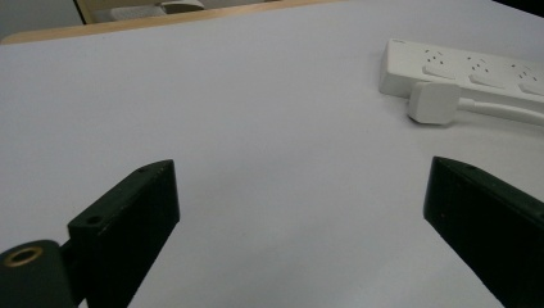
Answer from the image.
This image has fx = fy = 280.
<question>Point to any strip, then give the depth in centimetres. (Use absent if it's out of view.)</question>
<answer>(463,67), 28 centimetres</answer>
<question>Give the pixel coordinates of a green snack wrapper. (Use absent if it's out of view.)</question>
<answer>absent</answer>
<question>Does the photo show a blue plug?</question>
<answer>no</answer>
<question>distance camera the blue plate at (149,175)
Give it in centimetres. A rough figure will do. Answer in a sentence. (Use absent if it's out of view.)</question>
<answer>absent</answer>
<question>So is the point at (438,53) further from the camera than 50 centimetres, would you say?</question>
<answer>no</answer>
